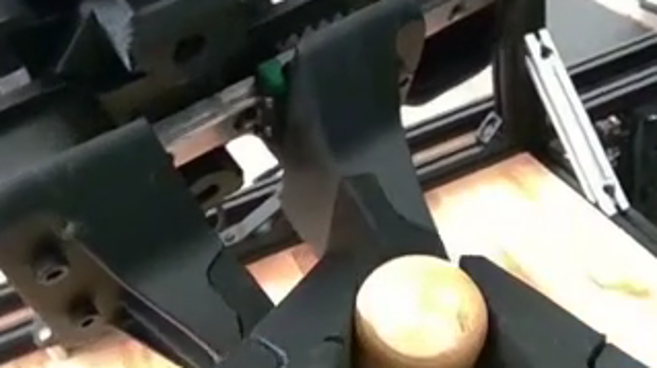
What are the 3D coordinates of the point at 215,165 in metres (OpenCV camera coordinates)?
(-0.025, -0.004, 0.151)

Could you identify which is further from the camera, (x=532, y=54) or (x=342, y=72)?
(x=532, y=54)

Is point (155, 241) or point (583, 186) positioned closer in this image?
point (155, 241)

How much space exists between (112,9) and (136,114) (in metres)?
0.02

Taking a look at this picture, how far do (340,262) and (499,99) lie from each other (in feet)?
1.64

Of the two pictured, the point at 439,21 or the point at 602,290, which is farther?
the point at 602,290

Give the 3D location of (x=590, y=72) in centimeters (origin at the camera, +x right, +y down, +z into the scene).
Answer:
(25.9, -11.0, 65.2)

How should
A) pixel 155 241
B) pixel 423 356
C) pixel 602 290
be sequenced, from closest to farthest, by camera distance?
pixel 423 356 → pixel 155 241 → pixel 602 290

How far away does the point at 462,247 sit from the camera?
1.698 ft

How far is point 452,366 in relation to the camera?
0.08 m

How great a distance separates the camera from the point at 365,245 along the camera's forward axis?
12.0 cm

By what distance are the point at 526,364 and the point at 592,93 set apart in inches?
23.81

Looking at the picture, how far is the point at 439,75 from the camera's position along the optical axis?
0.598ft

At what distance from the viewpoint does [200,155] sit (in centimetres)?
15.1

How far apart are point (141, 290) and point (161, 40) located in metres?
0.04

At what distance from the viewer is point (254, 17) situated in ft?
0.43

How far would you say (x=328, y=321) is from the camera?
0.08m

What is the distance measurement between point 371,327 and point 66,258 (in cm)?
5.6

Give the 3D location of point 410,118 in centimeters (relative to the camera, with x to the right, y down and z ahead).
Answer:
(8.1, -6.4, 65.2)

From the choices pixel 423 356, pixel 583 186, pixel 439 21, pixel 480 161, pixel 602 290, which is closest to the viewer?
pixel 423 356

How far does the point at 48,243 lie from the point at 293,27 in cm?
6.4

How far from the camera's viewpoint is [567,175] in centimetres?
56.0

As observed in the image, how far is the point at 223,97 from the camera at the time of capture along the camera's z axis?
0.14 m
